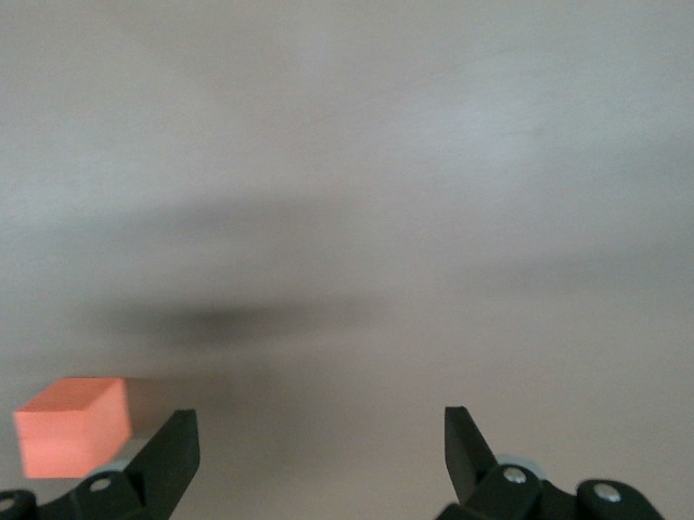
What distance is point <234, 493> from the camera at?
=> 42 centimeters.
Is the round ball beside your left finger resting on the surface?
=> It's a cube, not a ball.
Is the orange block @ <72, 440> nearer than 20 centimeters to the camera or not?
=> No.
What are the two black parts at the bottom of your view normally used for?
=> Gripping and holding objects.
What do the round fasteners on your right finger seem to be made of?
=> Metal, by the look of them.
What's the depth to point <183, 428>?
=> 14 centimeters.
